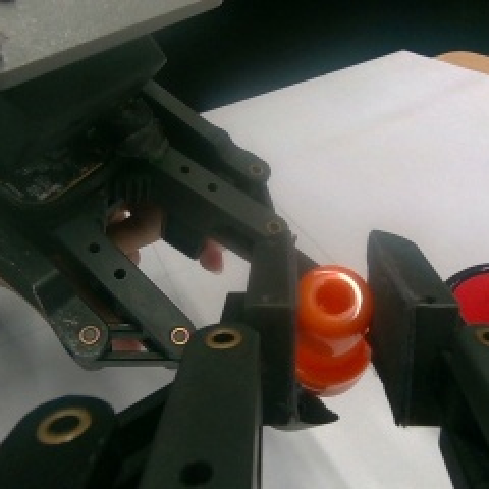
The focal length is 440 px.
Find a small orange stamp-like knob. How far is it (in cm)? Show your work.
Position in the image: (337, 304)
Opposite edges: (331, 394), (336, 266)
Span in the image = √((336 − 331)² + (394 − 266)²) = 128 px
Actual span ≈ 2.9 cm
Depth = focal length × actual span / span in the image = 440 × 2.9 / 128 = 10.0 cm
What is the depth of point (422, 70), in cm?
50.5
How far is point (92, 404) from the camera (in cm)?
6.0
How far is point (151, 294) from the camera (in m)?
0.116
